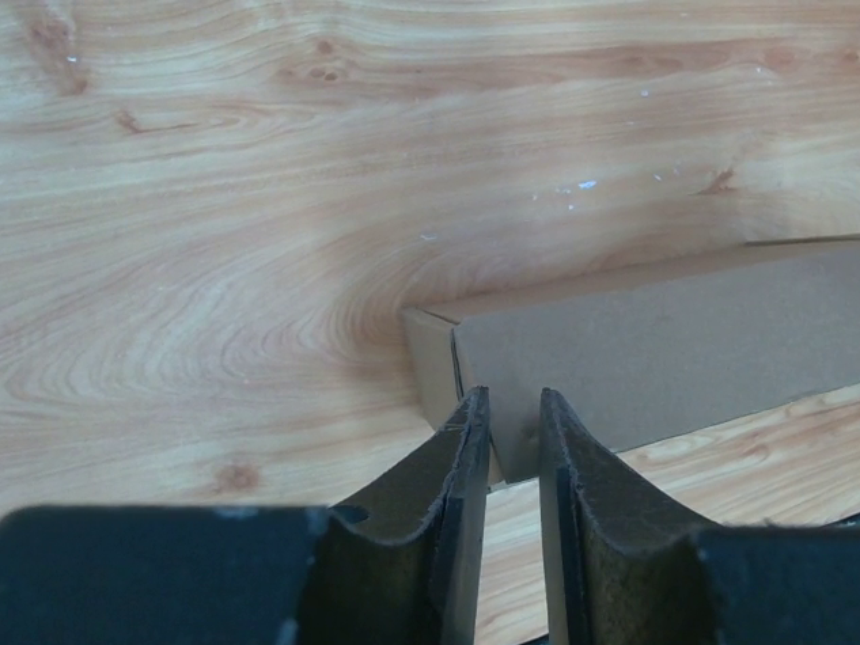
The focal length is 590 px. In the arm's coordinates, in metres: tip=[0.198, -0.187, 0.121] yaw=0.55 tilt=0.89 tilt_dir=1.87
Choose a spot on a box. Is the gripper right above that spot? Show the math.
Box: at (682, 342)
Where the gripper would land: (502, 395)
Gap right in the image ~ 0.056 m
Gap up in the image ~ 0.014 m
Image right, in the arm's axes = (cos(yaw), sin(yaw)) = (cos(0.55), sin(0.55)) = (0.853, 0.523)
Image up, in the arm's axes = (-sin(yaw), cos(yaw)) = (-0.523, 0.853)
Move = gap right * image right + gap up * image up = 0.056 * (0.853, 0.523) + 0.014 * (-0.523, 0.853) = (0.040, 0.041) m
New position = tip + move = (0.198, -0.187) + (0.040, 0.041) = (0.238, -0.146) m
Distance to move = sqrt(0.040**2 + 0.041**2) = 0.057 m
Lined up (within 0.02 m)? 0.057 >= 0.02, so no
